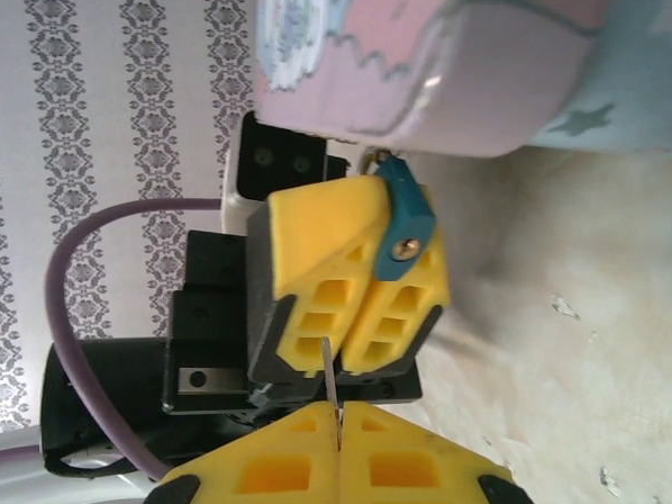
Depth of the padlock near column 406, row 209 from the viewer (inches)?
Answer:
Roughly 4.3 inches.
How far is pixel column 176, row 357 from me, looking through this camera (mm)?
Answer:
157 millimetres, roughly.
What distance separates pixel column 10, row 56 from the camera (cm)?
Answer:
Roughly 68.0 centimetres.
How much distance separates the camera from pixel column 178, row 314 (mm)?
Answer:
Roughly 160 millimetres.
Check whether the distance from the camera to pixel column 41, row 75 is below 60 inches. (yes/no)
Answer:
yes
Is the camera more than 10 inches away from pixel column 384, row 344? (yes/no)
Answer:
no
